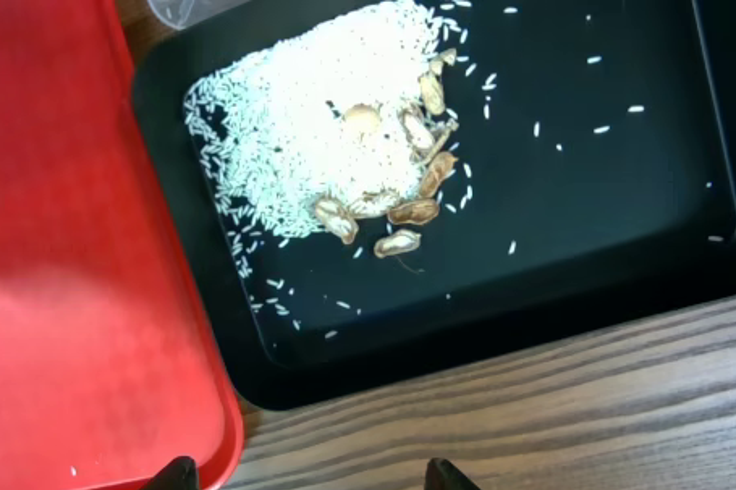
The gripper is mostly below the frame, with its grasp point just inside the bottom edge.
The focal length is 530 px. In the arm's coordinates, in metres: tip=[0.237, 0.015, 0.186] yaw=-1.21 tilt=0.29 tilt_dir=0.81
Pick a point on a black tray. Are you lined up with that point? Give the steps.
Black tray: at (665, 217)
Spot straight below the gripper: (359, 296)
Gap right in the image ≈ 0.149 m
Gap up in the image ≈ 0.043 m
Image right, in the arm's axes = (cos(yaw), sin(yaw)) = (cos(-1.21), sin(-1.21)) = (0.353, -0.936)
Image up, in the arm's axes = (-sin(yaw), cos(yaw)) = (0.936, 0.353)
Move = gap right × image right + gap up × image up = 0.149 × (0.353, -0.936) + 0.043 × (0.936, 0.353) = (0.093, -0.124) m
Target = tip + move = (0.237, 0.015) + (0.093, -0.124) = (0.330, -0.109) m
Distance to move = √(0.093² + (-0.124)²) = 0.155 m
Lined up (within 0.02 m)? 0.155 ≥ 0.02, so no
